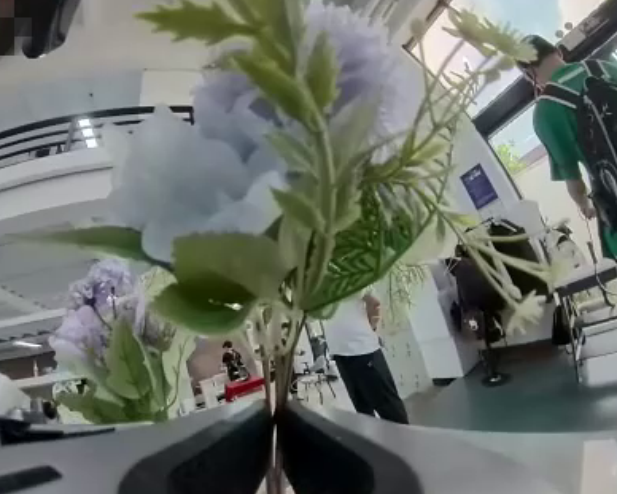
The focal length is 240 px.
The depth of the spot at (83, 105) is 359.2 cm.
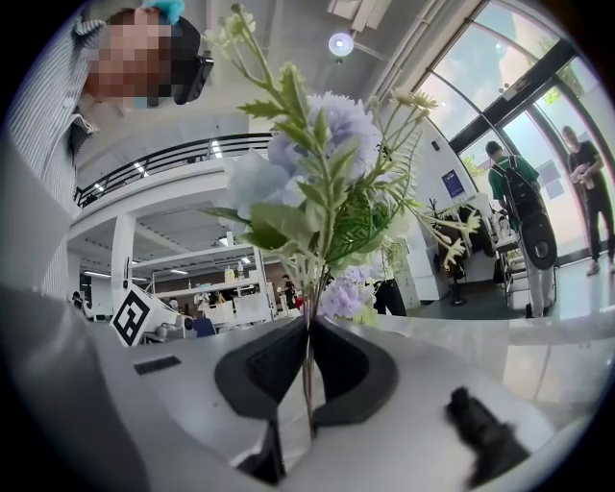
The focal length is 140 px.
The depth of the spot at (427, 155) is 234.2 cm.
